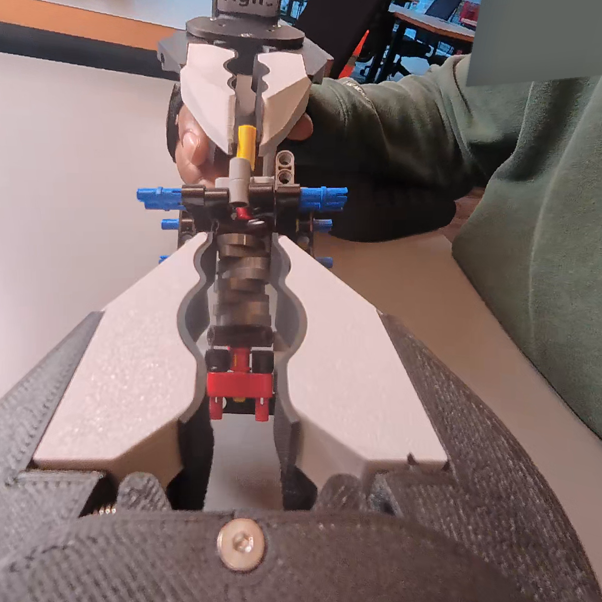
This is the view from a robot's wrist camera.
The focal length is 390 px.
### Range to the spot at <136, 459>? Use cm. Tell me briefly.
Close to 6.3cm.

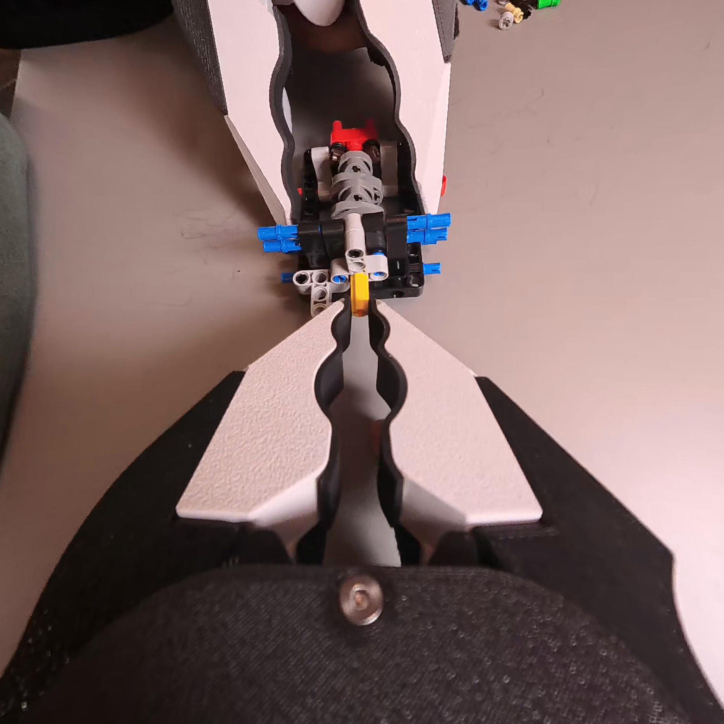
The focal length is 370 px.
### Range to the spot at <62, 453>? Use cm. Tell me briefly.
Close to 18.5cm.

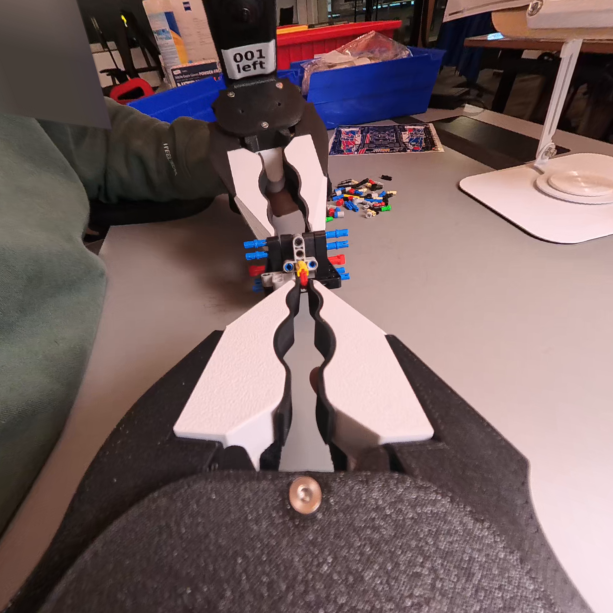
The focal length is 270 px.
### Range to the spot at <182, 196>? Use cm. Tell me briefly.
Close to 36.5cm.

